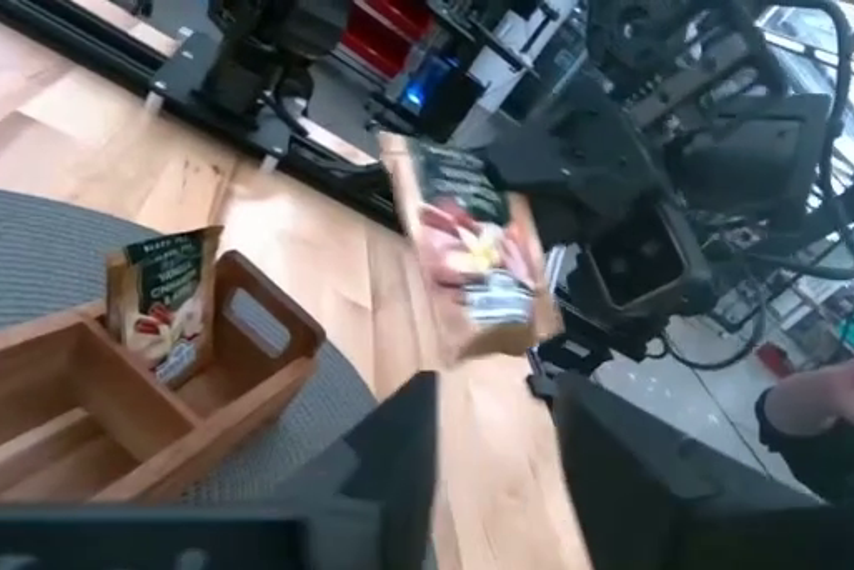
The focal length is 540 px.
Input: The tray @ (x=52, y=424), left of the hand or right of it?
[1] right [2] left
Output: [2] left
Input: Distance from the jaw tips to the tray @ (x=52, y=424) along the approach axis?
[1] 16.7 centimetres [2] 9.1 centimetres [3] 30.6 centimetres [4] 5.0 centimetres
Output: [2] 9.1 centimetres
